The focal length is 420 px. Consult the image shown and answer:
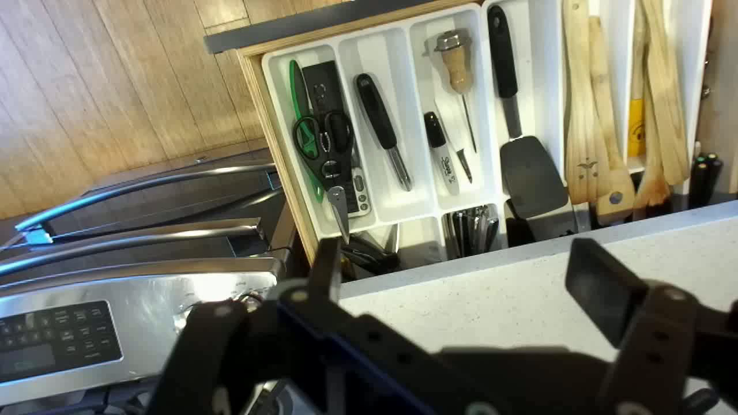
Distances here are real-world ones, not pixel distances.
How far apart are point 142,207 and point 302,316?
116.9 cm

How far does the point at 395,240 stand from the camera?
69.8 centimetres

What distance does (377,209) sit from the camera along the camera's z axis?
66.0 cm

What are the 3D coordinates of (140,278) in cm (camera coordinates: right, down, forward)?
(-32.8, 9.8, 60.1)

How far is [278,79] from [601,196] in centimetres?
52.3

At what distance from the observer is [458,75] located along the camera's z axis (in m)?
0.591

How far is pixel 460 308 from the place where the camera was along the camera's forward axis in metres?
0.629

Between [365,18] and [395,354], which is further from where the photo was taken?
[365,18]

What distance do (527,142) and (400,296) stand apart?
0.308 meters

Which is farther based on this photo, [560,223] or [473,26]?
[560,223]

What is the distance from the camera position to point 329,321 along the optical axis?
103 millimetres

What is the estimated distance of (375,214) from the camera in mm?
659

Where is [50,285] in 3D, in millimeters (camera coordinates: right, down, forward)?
(-469, 111, 617)

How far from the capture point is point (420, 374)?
8.1 centimetres

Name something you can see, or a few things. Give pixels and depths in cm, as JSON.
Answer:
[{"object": "countertop", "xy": [473, 305], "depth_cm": 62.8}]

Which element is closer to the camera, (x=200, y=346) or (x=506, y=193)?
(x=200, y=346)

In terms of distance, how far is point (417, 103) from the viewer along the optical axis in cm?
59.1

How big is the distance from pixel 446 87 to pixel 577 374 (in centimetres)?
56.7
